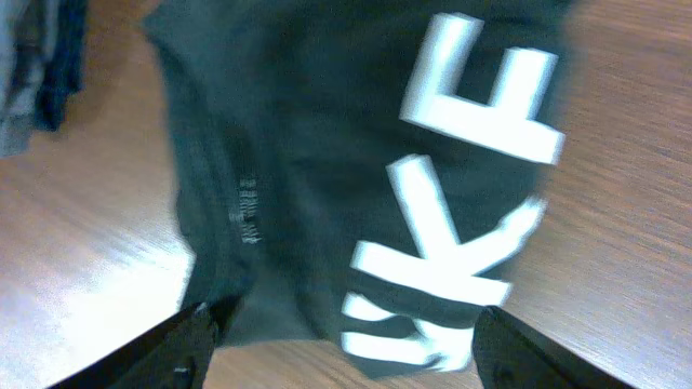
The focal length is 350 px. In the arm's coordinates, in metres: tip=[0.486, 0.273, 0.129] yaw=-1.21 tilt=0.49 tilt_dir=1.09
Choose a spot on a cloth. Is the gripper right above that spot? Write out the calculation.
Cloth: pixel (361, 206)
Spot straight below the gripper: (395, 258)
Error right in the image ≈ -0.017 m
Error up in the image ≈ 0.023 m
Image right, in the arm's axes = (cos(yaw), sin(yaw)) = (cos(-1.21), sin(-1.21)) = (0.353, -0.936)
Image up, in the arm's axes = (-sin(yaw), cos(yaw)) = (0.936, 0.353)
Move = error right * image right + error up * image up = -0.017 * (0.353, -0.936) + 0.023 * (0.936, 0.353) = (0.016, 0.024) m
New position = tip + move = (0.486, 0.273) + (0.016, 0.024) = (0.502, 0.297) m
Distance to move = sqrt(0.016^2 + 0.024^2) = 0.029 m
Lined up (within 0.02 m)? 0.029 >= 0.02, so no
